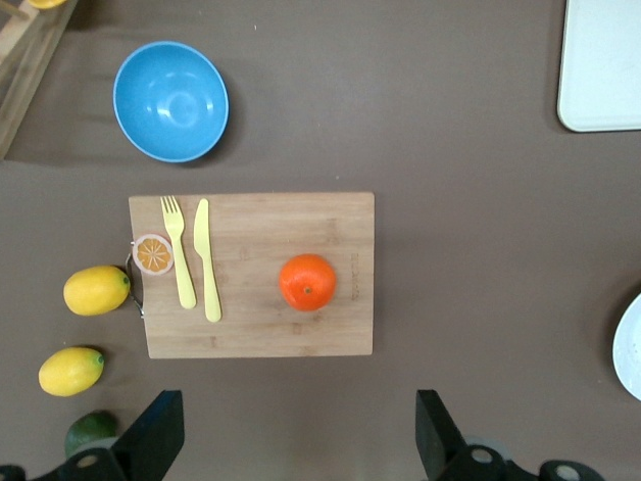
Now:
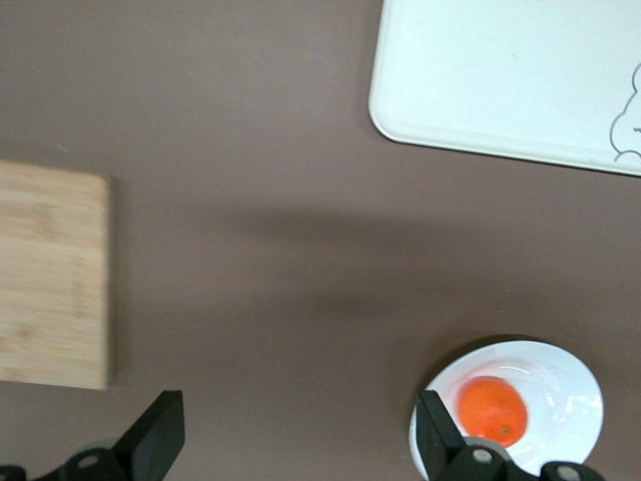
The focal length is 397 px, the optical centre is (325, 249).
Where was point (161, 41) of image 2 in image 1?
[406, 90]
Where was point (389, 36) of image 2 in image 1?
[568, 57]
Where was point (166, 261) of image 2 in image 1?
[414, 249]
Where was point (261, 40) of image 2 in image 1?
[476, 77]
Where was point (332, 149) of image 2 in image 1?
[531, 146]
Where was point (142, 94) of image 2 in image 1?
[393, 129]
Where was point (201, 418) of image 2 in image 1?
[441, 369]
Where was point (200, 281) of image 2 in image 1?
[439, 260]
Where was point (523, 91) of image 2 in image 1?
out of view
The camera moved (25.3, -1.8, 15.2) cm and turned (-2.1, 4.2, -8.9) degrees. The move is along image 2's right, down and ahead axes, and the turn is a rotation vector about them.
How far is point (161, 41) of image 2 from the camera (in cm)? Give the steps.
Match in image 1: (406, 90)
Lens distortion: small
With the camera's turn undone = (406, 90) rotated by (2.1, -4.2, 8.9) degrees = (402, 88)
Disparity in x = 402 - 161 = 241 px
Pixels from centre = 402 - 325 = 77 px
Depth = (focal length · move right - pixels from centre · move ahead) / disparity = (397 · 25.3 - 77 · 15.2) / 241 = (10044.1 - 1170.4) / 241 = 8873.7 / 241 = 36.8 cm
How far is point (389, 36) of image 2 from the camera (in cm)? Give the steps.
Match in image 1: (568, 57)
Lens distortion: small
With the camera's turn undone = (568, 57) rotated by (2.1, -4.2, 8.9) degrees = (560, 85)
Disparity in x = 560 - 389 = 171 px
Pixels from centre = 560 - 325 = 235 px
Depth = (focal length · move right - pixels from centre · move ahead) / disparity = (397 · 25.3 - 235 · 15.2) / 171 = (10044.1 - 3572) / 171 = 6472.1 / 171 = 37.8 cm
